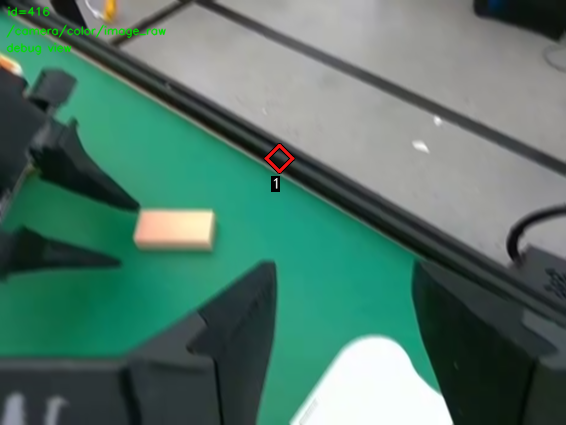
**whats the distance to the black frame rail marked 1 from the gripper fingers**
25.9 centimetres.

